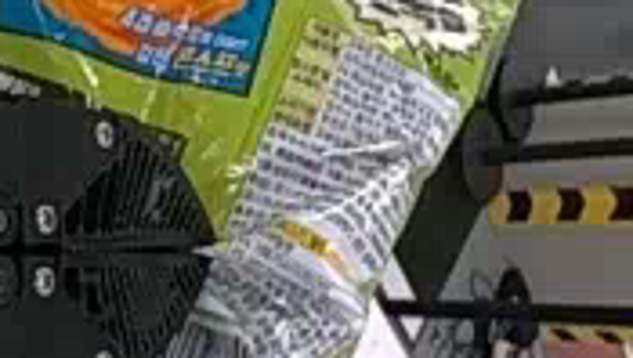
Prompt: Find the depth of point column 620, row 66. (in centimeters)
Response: 418.0

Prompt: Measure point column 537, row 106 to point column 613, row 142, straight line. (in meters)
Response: 0.801

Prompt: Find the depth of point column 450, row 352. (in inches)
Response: 97.9

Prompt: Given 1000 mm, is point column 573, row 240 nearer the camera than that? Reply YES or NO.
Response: NO.

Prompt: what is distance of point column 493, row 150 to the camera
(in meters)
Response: 2.617

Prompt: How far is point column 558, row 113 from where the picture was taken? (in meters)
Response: 3.064

